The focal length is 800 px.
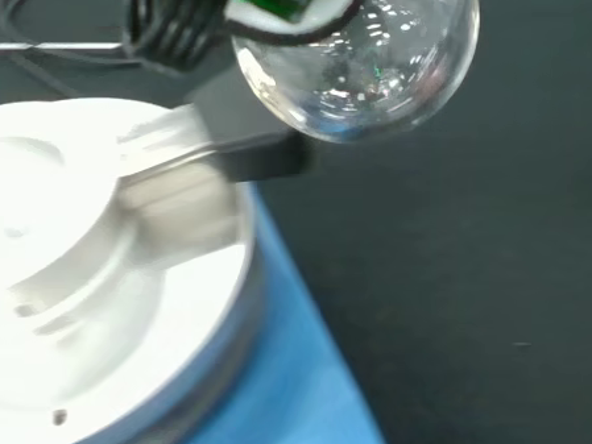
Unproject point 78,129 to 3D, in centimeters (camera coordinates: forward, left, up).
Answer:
(25.4, 6.8, 2.9)

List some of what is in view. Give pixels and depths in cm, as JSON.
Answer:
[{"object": "plate", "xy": [30, 287], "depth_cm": 22.8}]

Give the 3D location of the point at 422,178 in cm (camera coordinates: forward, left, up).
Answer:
(37.7, -6.0, 2.1)

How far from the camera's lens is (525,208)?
1.177 ft

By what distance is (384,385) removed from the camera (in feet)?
1.026

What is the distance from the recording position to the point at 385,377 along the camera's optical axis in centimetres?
31.5

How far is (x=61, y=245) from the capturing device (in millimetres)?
230

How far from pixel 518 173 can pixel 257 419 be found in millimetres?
190

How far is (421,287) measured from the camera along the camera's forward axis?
13.35 inches

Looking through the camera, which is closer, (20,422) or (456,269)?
(20,422)

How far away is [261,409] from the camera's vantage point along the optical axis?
24.8cm

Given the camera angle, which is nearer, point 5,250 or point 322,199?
point 5,250

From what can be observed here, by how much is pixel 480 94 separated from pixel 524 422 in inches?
7.04

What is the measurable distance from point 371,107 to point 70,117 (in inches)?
4.59

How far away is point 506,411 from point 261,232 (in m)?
0.115

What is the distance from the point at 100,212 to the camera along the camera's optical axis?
234 millimetres

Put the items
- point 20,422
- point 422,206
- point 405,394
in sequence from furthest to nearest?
point 422,206 → point 405,394 → point 20,422

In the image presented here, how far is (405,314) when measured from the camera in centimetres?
33.2
